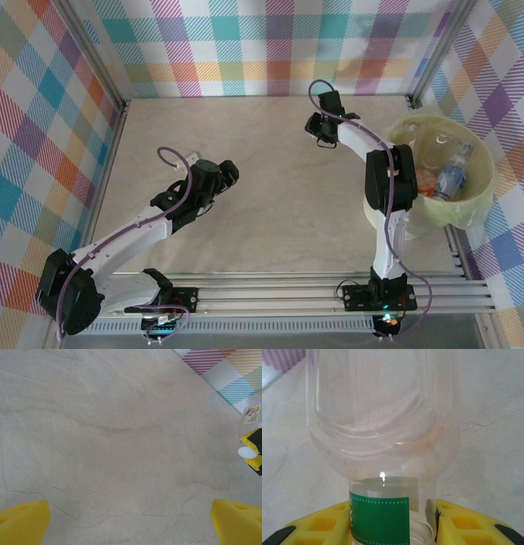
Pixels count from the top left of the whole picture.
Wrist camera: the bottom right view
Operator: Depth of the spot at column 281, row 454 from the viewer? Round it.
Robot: 25 centimetres.
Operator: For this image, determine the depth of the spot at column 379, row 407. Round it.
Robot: 18 centimetres.
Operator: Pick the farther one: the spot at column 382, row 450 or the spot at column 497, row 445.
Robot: The spot at column 382, row 450.
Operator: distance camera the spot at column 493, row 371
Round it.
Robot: 14 centimetres.
